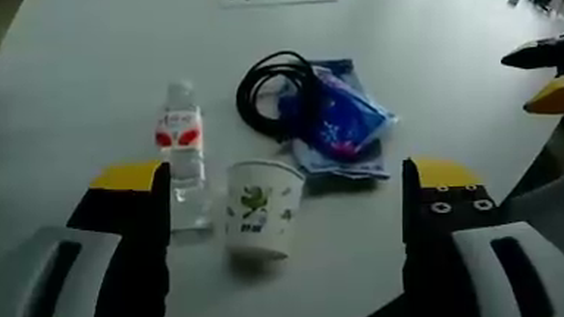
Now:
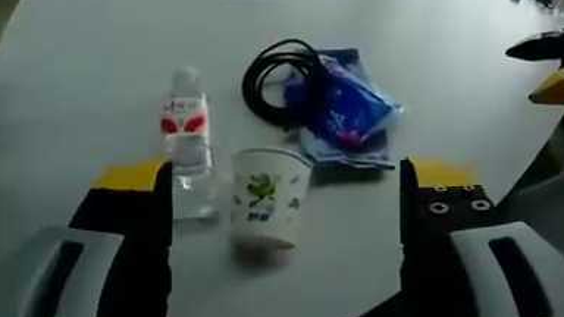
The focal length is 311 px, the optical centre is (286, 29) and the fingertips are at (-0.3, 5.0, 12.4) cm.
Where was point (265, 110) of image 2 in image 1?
[258, 122]
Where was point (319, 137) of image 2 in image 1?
[313, 148]
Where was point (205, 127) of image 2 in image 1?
[199, 140]
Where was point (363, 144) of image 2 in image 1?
[357, 154]
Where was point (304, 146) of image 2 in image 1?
[298, 157]
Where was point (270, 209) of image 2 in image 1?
[263, 220]
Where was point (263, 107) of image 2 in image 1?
[257, 119]
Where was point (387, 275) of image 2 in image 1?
[384, 282]
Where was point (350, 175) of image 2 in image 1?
[343, 185]
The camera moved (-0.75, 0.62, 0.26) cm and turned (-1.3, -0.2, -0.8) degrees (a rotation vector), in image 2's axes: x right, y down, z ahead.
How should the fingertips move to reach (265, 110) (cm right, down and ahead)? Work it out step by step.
Same point in image 1: (258, 122)
Lens distortion: small
Without the rotation = (258, 122) rotated by (1.3, 0.2, 0.8) degrees = (258, 114)
Disparity in x = 258 - 265 = -7 px, too small to triangulate
Depth ≈ 36.2 cm
Right of the camera ≈ -2.6 cm
Down from the camera ≈ 9.8 cm
From the fingertips = (right, down, depth) - fingertips = (-2.6, 9.8, 36.2) - (-0.3, 5.0, 12.4) = (-2.3, 4.8, 23.8) cm
Would the fingertips close on that exact spot? no
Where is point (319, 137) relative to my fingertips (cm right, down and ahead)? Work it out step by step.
Same point in image 1: (313, 148)
Lens distortion: small
Without the rotation = (313, 148) rotated by (1.3, 0.2, 0.8) degrees = (312, 140)
Disparity in x = 312 - 319 = -7 px, too small to triangulate
Depth ≈ 34.1 cm
Right of the camera ≈ 3.7 cm
Down from the camera ≈ 12.4 cm
From the fingertips = (right, down, depth) - fingertips = (3.7, 12.4, 34.1) - (-0.3, 5.0, 12.4) = (4.0, 7.4, 21.7) cm
Would the fingertips close on that exact spot? no
